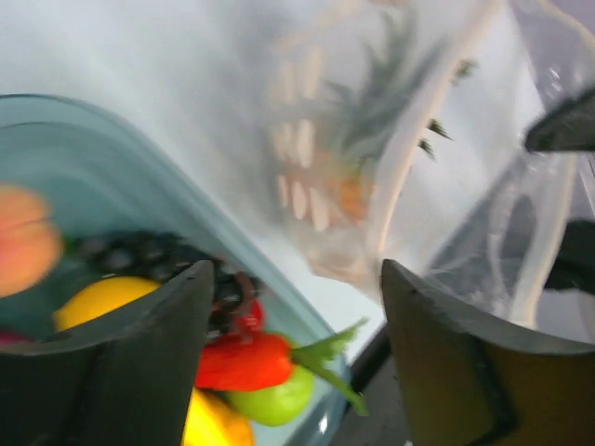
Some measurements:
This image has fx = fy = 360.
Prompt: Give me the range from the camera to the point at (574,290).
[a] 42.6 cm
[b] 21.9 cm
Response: a

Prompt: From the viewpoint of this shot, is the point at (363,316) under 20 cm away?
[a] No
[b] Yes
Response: a

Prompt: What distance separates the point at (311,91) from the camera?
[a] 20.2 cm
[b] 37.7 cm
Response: b

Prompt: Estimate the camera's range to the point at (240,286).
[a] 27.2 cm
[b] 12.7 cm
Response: a

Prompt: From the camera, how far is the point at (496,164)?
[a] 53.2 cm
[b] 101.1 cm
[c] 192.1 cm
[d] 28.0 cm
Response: a

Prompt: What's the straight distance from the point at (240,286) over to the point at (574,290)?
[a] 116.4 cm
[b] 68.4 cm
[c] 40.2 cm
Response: c

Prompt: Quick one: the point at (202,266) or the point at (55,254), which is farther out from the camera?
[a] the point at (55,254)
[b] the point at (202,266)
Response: a

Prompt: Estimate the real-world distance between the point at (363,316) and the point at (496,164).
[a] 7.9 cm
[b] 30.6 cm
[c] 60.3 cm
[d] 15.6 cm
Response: b

